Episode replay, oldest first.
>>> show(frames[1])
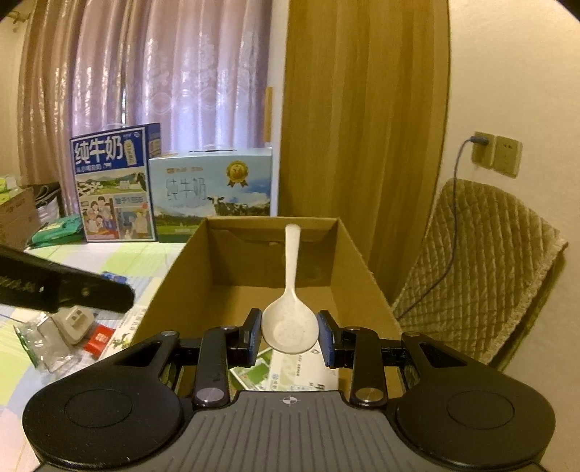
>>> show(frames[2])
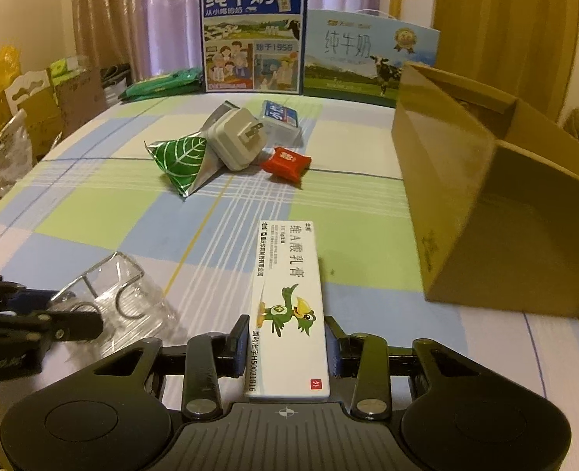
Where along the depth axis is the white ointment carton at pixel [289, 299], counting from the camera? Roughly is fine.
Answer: I'd estimate 14 cm.
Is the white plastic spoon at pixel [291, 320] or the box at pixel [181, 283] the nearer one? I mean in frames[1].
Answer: The white plastic spoon is nearer.
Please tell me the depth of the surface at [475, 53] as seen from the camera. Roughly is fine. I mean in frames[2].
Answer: Depth: 53 cm.
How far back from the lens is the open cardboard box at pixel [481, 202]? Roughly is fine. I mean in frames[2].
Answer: About 14 cm.
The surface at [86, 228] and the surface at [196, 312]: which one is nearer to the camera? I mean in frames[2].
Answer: the surface at [196, 312]
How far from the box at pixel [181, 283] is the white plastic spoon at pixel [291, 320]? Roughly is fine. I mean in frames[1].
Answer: Around 20 cm.
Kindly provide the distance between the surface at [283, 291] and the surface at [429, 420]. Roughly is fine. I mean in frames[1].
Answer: Just about 42 cm.
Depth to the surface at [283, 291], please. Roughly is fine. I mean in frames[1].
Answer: The camera is 46 cm from the surface at [283, 291].
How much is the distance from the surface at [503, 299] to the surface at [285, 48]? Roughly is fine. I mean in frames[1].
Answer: Straight line: 76 cm.
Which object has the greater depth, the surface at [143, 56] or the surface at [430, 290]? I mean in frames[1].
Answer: I'd go with the surface at [143, 56].
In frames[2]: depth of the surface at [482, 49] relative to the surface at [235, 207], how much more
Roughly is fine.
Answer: The surface at [482, 49] sits 24 cm further back.
